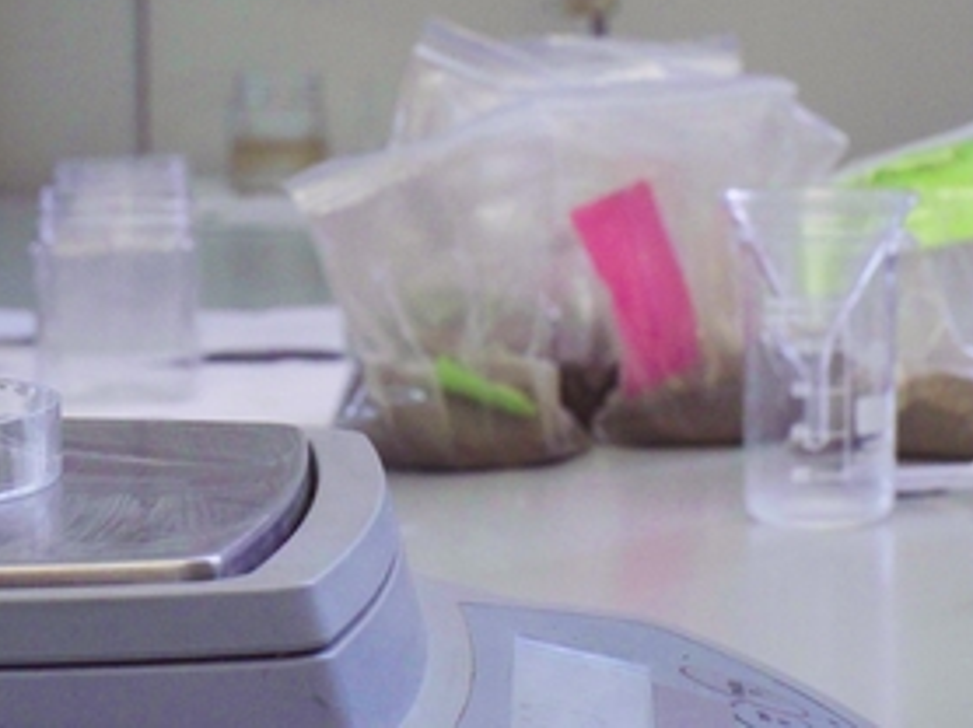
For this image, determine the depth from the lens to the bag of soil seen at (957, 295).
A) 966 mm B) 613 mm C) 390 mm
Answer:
A
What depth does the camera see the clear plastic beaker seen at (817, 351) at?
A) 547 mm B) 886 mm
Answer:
B
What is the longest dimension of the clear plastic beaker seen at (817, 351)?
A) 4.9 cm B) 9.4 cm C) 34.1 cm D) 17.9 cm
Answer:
B
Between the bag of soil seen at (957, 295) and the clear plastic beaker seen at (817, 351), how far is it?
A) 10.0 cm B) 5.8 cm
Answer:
A
